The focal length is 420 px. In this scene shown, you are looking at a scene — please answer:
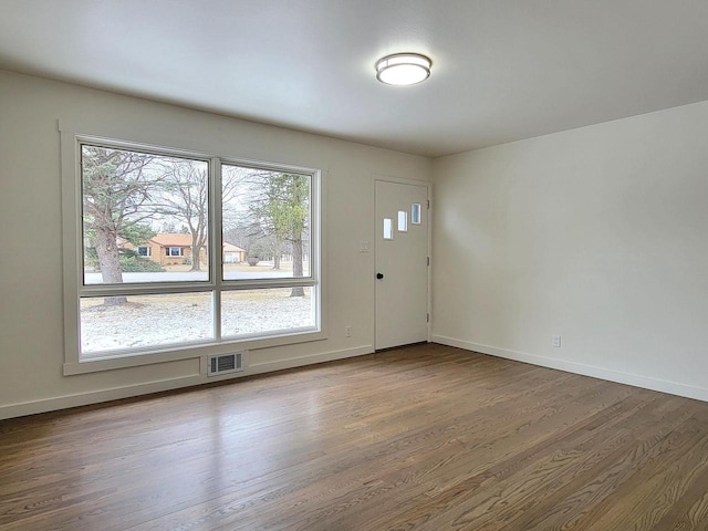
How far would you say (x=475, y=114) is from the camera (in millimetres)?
3879

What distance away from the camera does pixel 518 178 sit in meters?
4.79

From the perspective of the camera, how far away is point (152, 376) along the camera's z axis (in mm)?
3670

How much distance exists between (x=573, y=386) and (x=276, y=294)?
121 inches

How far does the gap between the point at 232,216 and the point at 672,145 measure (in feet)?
13.4

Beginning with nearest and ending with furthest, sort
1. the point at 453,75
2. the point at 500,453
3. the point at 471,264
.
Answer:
the point at 500,453 → the point at 453,75 → the point at 471,264

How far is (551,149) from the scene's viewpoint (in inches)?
176

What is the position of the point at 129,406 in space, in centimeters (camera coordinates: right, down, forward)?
(-180, 113, 334)

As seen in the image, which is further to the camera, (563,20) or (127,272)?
(127,272)

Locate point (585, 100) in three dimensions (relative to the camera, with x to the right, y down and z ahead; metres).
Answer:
(1.95, -1.39, 3.48)

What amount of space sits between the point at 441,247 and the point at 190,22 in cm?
412

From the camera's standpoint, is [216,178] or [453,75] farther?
[216,178]

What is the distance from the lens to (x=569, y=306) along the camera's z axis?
14.3 feet

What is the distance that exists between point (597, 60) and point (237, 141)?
3.08 metres

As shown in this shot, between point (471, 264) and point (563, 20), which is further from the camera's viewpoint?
point (471, 264)

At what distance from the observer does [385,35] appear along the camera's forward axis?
2.48 meters

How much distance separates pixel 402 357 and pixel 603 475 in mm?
2770

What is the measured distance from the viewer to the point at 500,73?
2.99m

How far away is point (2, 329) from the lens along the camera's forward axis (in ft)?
9.96

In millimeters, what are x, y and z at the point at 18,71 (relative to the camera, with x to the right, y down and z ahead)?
(-2446, -1414, 3023)

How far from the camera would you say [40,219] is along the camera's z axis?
3162 millimetres

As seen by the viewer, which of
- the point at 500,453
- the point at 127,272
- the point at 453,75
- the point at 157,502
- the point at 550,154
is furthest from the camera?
the point at 550,154

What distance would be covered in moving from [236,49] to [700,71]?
10.5 ft
